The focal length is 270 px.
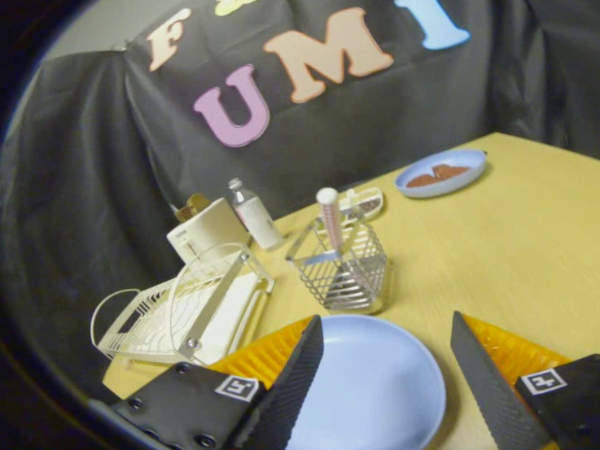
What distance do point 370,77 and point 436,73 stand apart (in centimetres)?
20.9

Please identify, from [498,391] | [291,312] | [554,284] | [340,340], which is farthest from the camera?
[291,312]

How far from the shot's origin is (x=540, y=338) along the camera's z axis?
11.5 cm

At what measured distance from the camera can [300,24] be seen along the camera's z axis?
0.672 meters

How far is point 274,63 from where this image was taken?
0.771 meters

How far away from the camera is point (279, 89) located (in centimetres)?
81.7

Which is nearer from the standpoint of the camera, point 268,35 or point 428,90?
point 428,90

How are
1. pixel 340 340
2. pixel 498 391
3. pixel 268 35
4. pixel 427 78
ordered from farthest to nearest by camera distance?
pixel 268 35 → pixel 427 78 → pixel 340 340 → pixel 498 391

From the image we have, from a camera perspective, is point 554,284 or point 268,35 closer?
point 554,284

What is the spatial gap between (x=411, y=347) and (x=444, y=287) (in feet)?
0.301

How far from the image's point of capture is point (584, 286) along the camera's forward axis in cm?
11.8

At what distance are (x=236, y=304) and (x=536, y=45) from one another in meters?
1.092

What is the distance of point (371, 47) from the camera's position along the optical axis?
0.646 m

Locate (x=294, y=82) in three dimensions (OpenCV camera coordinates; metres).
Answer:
(-0.060, -0.540, 0.788)

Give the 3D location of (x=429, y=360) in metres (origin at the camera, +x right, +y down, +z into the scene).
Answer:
(0.079, 0.110, 0.146)

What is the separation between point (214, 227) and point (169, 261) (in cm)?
51.1

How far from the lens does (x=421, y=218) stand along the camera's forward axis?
384mm

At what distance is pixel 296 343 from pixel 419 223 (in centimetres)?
32.4

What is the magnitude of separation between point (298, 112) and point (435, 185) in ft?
2.029

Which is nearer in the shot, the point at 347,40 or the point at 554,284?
the point at 554,284

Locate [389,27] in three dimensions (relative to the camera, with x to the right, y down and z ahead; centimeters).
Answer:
(20.7, -72.2, 58.7)

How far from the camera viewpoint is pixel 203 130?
969mm

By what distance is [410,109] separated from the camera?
70.3cm
